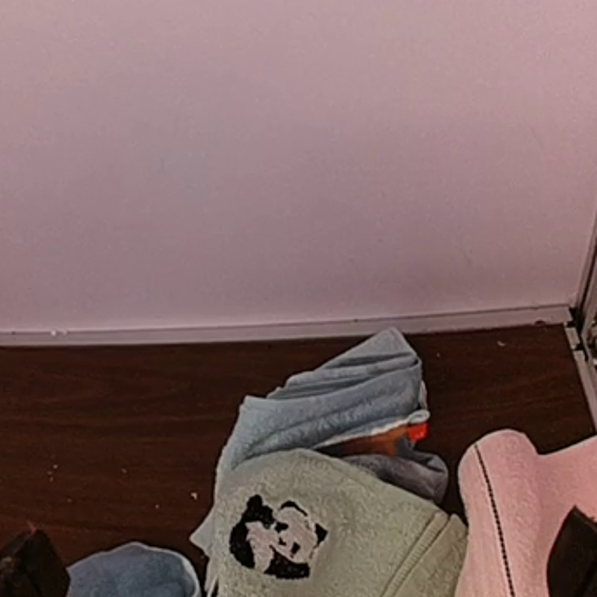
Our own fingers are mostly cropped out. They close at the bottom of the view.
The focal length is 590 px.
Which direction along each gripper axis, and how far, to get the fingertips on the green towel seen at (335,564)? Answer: It's 2.1 centimeters right, 22.7 centimeters down and 16.9 centimeters forward.
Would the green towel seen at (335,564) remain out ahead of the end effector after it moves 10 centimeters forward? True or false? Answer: True
